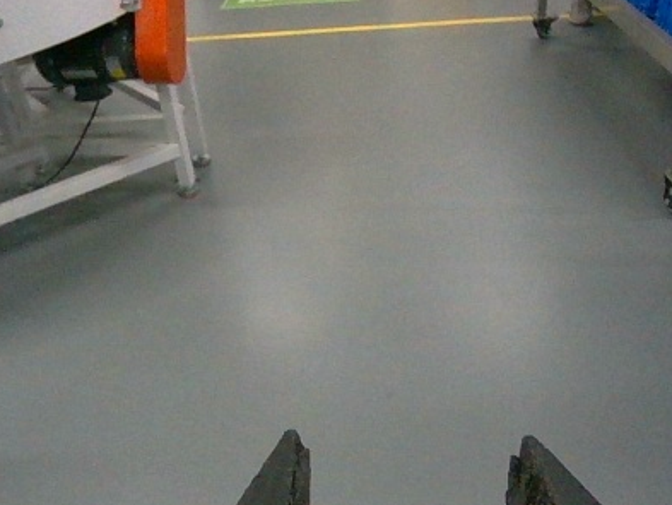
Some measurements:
### How far from the camera would you say pixel (666, 196) is?
1.88 m.

### If I'm looking through this camera, how far away is pixel (171, 16)?
Approximately 1.74 m.

### Can you tell how far pixel (19, 23) is from the camera?
It's about 1.45 m away.

### Is pixel (33, 175) set back farther from the camera than pixel (170, 33)?
yep

### Can you estimate how far pixel (171, 16) is from pixel (33, 175)?
~0.74 m

### How far away from the viewer does pixel (147, 40) sit?
Estimated at 1.71 m.

